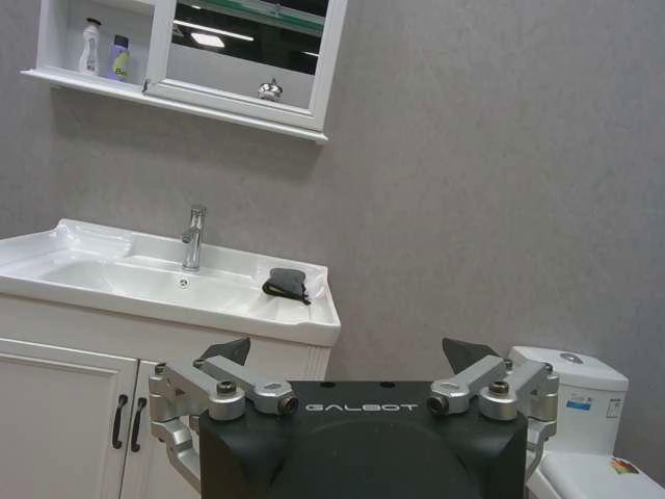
**Check whether the distance from the camera to the white washbasin located at (41, 253) exceeds 0.5 meters. Reply YES or NO.**
YES

**I'd like the distance from the camera to the point at (578, 479). Answer in m. Number only.**
1.043

**Calculate the distance from the dark folded towel located at (283, 284) to the white bottle located at (91, 47). Answer in m. Number only.**
0.799

**Find the distance between the point at (656, 161) and the camera. Answer in m. Number only.**
1.248

**what depth is the dark folded towel located at (283, 284) at
Answer in m. Number only.**
1.096

**Find the distance between the white bottle located at (91, 47) and the camera. Answer in m. Number only.**
1.044

